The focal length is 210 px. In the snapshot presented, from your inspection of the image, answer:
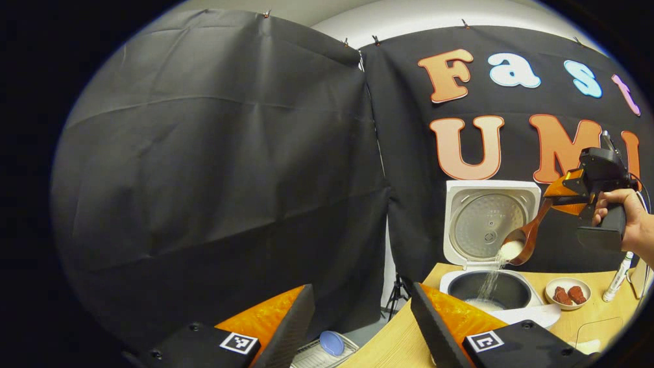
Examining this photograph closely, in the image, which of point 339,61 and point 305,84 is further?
point 339,61

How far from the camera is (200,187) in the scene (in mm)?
445

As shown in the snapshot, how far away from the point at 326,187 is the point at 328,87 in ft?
1.637

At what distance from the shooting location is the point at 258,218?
1.813 ft

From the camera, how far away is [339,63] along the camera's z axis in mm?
916

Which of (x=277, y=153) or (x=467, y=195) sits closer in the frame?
(x=467, y=195)

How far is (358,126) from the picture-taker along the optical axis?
3.070 ft

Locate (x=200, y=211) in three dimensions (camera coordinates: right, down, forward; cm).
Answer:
(-31.5, 6.5, 44.3)

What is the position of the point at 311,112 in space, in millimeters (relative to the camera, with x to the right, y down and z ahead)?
(-63, -300, 730)

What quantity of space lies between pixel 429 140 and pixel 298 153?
0.606 meters

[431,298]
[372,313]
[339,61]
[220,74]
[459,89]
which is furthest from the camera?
[372,313]

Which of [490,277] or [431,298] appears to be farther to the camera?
[490,277]

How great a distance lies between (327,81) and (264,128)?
17.44 inches

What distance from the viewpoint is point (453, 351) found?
1.78 inches

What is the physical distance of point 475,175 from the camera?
0.694m

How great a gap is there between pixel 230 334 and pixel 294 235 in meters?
0.589

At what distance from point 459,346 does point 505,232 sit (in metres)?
0.477

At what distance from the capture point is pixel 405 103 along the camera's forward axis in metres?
0.932

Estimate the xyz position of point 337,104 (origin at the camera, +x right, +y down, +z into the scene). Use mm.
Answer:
(35, -396, 847)

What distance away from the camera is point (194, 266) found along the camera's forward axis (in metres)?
0.414

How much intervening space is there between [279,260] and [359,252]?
42.5 cm

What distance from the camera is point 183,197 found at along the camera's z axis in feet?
1.356

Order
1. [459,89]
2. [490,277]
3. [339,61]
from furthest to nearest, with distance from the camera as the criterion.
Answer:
1. [339,61]
2. [459,89]
3. [490,277]
